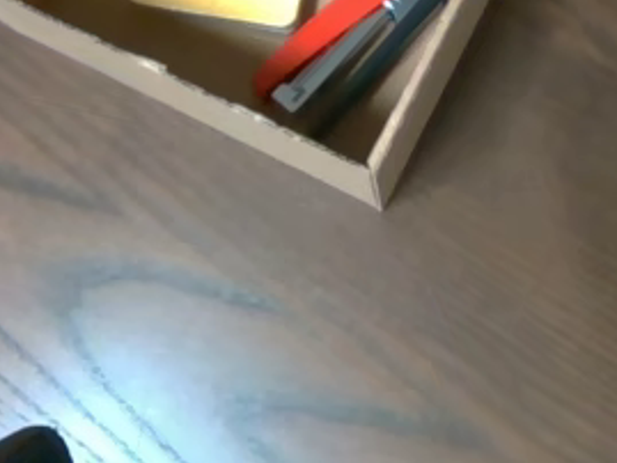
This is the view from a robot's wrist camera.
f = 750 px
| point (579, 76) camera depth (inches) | 13.2 |
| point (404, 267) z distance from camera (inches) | 13.3 |
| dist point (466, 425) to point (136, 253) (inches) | 6.6 |
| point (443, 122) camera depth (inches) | 13.4 |
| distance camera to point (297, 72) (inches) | 13.0 |
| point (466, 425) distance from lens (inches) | 12.9 |
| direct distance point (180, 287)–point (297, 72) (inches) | 4.3 |
